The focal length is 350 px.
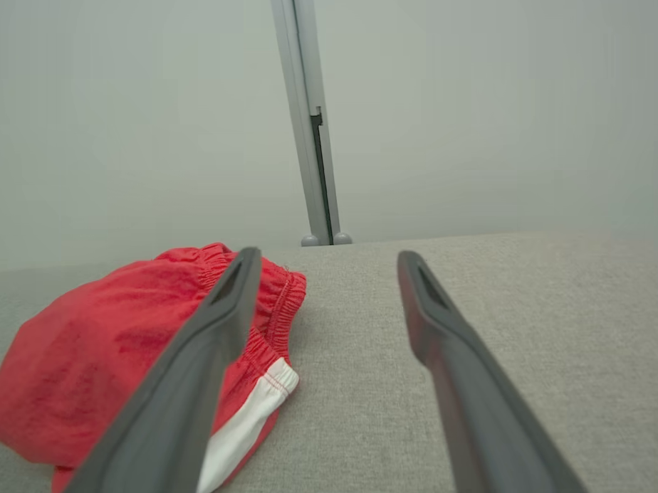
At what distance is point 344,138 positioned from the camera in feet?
2.088

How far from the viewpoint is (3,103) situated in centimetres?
67.7

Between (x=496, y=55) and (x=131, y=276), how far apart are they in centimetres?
60.7

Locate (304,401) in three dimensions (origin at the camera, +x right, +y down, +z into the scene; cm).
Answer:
(-1.6, 10.1, 22.9)

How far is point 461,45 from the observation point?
54.3cm

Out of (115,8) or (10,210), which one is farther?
(10,210)

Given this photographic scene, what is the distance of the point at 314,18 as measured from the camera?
0.551 meters

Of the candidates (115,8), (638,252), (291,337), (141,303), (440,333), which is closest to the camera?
(440,333)

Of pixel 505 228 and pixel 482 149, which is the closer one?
pixel 482 149

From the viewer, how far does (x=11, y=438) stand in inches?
6.90

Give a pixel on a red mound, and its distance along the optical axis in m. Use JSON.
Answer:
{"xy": [113, 351], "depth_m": 0.175}

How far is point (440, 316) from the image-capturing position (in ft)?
0.261

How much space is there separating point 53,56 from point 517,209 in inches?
36.12

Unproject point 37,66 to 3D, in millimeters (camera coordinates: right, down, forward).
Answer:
(-553, -341, 635)

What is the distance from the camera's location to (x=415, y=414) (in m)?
0.211

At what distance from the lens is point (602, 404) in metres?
0.201

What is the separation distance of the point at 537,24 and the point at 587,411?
571 mm

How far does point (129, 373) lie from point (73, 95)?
715mm
